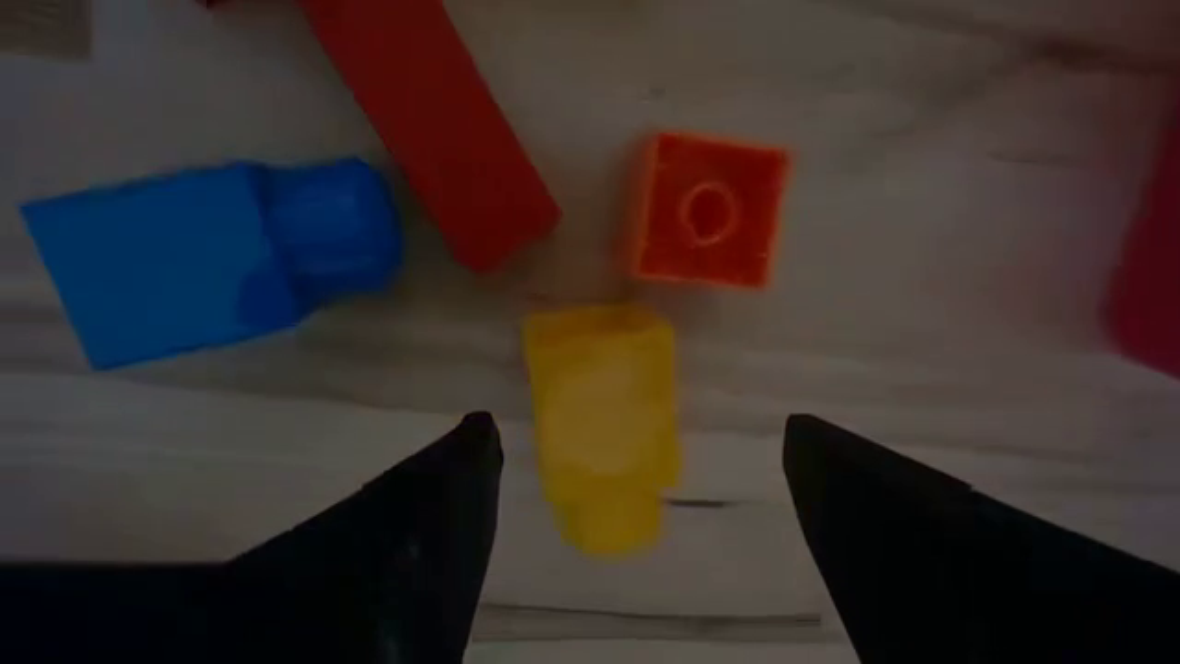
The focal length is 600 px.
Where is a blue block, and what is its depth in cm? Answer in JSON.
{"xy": [211, 249], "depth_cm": 10.9}
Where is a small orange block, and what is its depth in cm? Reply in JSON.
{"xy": [710, 209], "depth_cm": 13.5}
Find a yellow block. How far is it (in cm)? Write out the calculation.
Pixel: (600, 423)
Edges: (536, 436), (675, 424)
Size in the image = √((675 − 536)² + (436 − 424)²) = 140 px
True size ≈ 3.2 cm
Depth = focal length × true size / size in the image = 600 × 3.2 / 140 = 13.7 cm
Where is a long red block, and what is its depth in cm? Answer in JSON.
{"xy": [434, 120], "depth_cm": 12.8}
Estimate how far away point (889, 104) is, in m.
0.158
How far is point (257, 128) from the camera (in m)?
0.133
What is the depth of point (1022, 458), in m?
0.194
